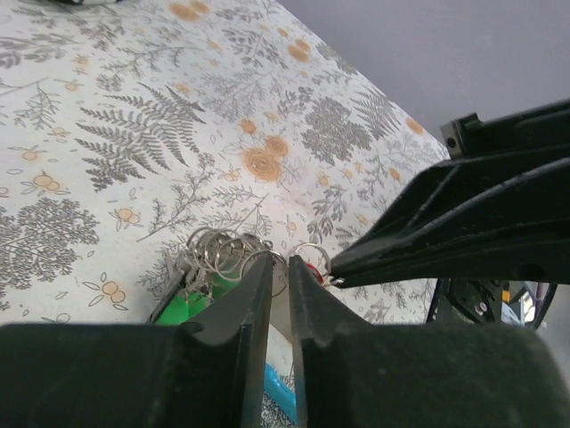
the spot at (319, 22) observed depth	66 cm
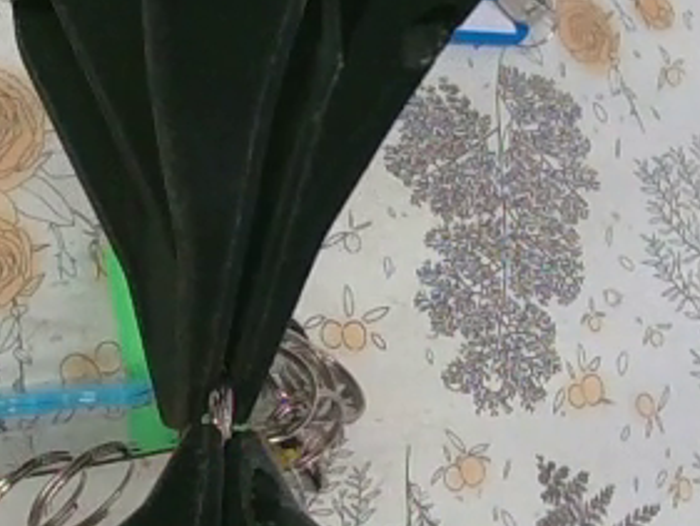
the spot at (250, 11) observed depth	11 cm
